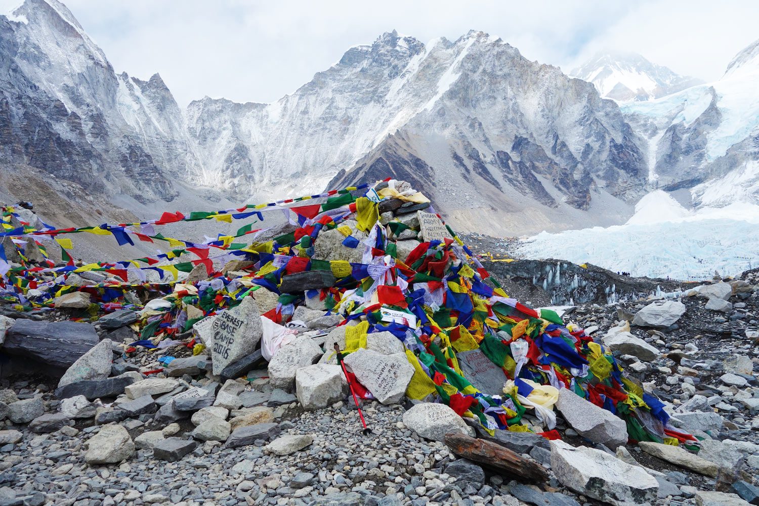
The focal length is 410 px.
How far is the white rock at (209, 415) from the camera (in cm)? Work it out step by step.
Endpoints: (190, 419), (228, 410)
True span ≈ 33.5 cm
Apparent span = √((228 - 190)² + (419 - 410)²) = 39 px
Distance = focal length × true span / apparent span = 410 × 33.5 / 39 = 352.2 cm
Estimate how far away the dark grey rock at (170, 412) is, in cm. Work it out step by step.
Endpoints: (155, 421), (188, 411)
True span ≈ 30.5 cm
Apparent span = √((188 - 155)² + (421 - 411)²) = 34 px
Distance = focal length × true span / apparent span = 410 × 30.5 / 34 = 367.8 cm
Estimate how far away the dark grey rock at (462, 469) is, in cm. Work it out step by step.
Endpoints: (444, 470), (485, 477)
True span ≈ 27.7 cm
Apparent span = √((485 - 444)² + (477 - 470)²) = 42 px
Distance = focal length × true span / apparent span = 410 × 27.7 / 42 = 270.4 cm
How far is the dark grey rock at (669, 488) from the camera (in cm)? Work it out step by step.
Endpoints: (657, 492), (681, 492)
True span ≈ 17.9 cm
Apparent span = 681 - 657 = 24 px
Distance = focal length × true span / apparent span = 410 × 17.9 / 24 = 305.8 cm
